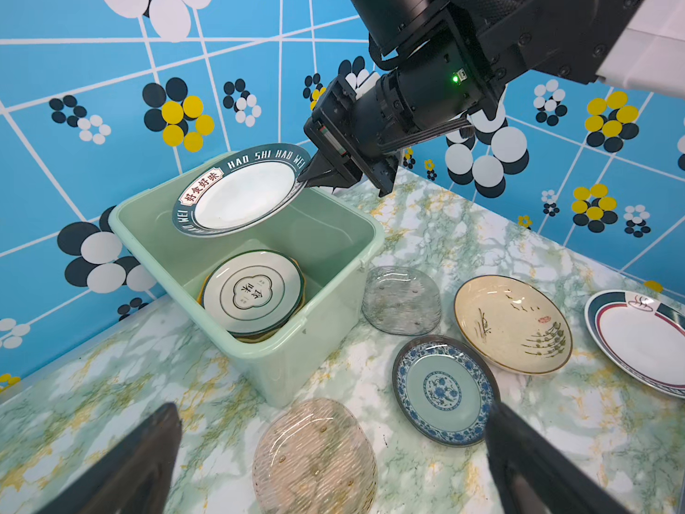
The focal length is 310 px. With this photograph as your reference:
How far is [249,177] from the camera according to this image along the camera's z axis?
1.336 ft

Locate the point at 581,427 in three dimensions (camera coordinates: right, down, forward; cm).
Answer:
(32.5, 21.7, 45.2)

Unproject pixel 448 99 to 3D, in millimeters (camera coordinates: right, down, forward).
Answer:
(78, -110, 230)

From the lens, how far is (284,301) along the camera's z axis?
555mm

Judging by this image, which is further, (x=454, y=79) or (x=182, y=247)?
(x=182, y=247)

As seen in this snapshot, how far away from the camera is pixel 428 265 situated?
0.651 m

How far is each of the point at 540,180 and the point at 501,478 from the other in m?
0.776

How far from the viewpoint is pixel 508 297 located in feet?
1.920

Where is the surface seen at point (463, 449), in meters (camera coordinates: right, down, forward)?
(0.158, 0.235, 0.432)

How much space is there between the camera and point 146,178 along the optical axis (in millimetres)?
495

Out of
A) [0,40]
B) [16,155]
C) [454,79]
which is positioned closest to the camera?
[454,79]

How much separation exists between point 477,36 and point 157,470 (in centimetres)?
26.6

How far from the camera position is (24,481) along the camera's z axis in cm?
39.5

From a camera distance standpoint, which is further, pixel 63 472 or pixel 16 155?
pixel 63 472

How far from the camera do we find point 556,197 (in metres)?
0.709

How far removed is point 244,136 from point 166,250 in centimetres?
24.5

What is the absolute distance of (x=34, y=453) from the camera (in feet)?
1.363

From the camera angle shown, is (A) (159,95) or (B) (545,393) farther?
(B) (545,393)

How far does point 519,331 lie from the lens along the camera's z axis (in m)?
0.547

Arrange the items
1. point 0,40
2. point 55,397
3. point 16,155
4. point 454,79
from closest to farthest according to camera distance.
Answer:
point 454,79
point 0,40
point 16,155
point 55,397

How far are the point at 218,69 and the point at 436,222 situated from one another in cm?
53.7

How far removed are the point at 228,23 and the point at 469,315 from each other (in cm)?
60.5

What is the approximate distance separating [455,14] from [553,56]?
2.83 inches
